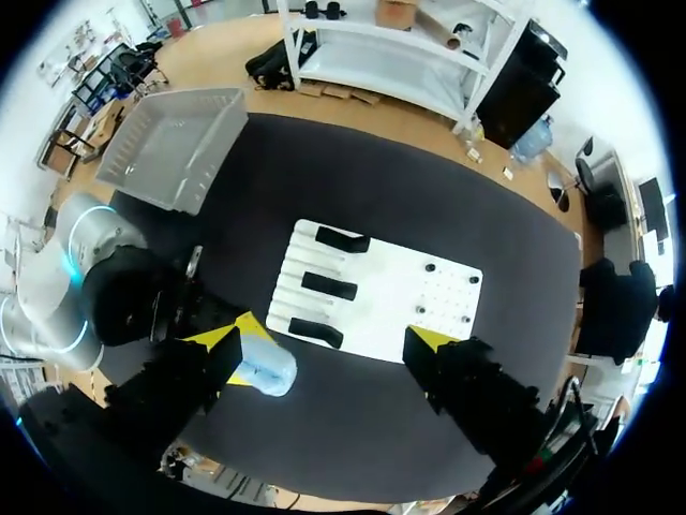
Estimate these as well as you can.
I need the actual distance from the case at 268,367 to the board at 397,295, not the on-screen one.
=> 21.3 cm
